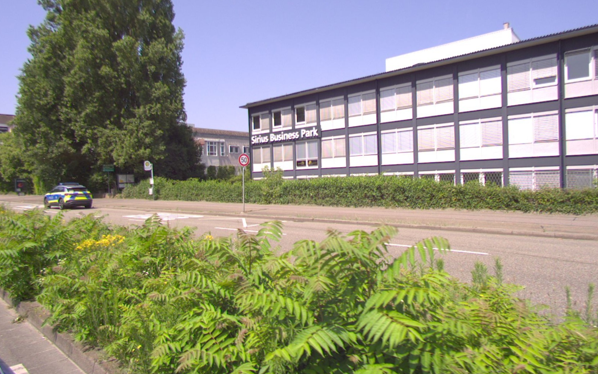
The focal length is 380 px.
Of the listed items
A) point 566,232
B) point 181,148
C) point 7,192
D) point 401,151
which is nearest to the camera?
point 566,232

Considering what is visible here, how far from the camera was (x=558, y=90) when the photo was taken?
23903 millimetres

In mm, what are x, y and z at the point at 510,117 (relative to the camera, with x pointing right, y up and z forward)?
(14516, 4625, 25829)

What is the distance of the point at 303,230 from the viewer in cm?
1217

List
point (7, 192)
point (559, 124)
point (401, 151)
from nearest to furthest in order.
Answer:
point (559, 124)
point (401, 151)
point (7, 192)

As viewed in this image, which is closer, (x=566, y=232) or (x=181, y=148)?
(x=566, y=232)

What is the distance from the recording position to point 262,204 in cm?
2291

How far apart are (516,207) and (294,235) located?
9058 millimetres

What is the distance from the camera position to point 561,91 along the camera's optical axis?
23.8 meters

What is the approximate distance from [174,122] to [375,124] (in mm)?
20256

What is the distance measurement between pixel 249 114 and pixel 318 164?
1130 cm

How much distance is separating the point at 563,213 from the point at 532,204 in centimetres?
100

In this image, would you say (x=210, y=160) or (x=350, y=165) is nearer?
(x=350, y=165)

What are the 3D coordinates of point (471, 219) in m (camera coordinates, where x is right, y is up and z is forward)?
(5.94, -1.08, 13.03)

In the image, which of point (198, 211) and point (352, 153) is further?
point (352, 153)

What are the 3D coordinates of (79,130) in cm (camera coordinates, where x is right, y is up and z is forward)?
(-2008, 501, 3474)

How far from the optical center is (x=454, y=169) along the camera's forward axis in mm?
28447

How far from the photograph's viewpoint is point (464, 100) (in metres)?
27.8

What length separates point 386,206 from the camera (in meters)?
17.9

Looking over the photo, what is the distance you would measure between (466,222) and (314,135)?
990 inches

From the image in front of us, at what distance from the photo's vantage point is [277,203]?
2238 centimetres

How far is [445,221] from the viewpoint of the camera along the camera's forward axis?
12.9 meters

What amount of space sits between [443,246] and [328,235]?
355 centimetres
